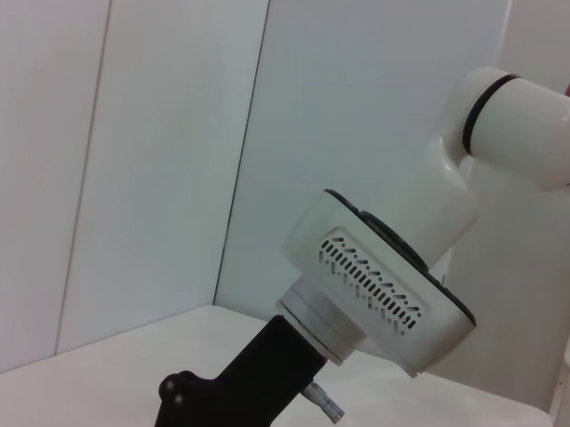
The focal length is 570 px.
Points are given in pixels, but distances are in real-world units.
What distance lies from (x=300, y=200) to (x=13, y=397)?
0.574 m

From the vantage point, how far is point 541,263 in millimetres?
1786

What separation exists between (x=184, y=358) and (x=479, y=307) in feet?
4.302

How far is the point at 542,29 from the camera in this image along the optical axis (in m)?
1.862

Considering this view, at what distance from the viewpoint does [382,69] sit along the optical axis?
96.9 centimetres

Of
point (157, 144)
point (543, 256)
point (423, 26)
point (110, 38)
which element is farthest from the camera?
point (543, 256)

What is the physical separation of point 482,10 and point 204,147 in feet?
1.632

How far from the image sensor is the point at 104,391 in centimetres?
63.1

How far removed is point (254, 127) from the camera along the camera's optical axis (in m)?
1.038

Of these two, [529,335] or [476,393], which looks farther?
[529,335]

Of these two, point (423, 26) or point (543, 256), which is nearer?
point (423, 26)

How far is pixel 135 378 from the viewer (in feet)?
2.230

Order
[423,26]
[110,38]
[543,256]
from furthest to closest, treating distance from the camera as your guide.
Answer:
[543,256], [423,26], [110,38]

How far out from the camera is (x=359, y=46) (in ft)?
3.208

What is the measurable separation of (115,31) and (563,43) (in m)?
1.629

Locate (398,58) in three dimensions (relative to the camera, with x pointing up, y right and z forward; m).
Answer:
(0.261, 0.190, 0.961)

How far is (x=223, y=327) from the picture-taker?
36.79 inches

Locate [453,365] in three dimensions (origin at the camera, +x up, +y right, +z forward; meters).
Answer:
(-0.494, 0.545, 1.851)

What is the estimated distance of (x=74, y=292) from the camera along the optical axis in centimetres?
70.0

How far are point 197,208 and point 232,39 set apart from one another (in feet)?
0.924

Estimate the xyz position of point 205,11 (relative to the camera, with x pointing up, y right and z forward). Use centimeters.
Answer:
(29.6, -11.6, 83.9)

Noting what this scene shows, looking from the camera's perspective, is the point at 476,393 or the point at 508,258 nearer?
the point at 476,393

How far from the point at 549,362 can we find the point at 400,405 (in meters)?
1.253
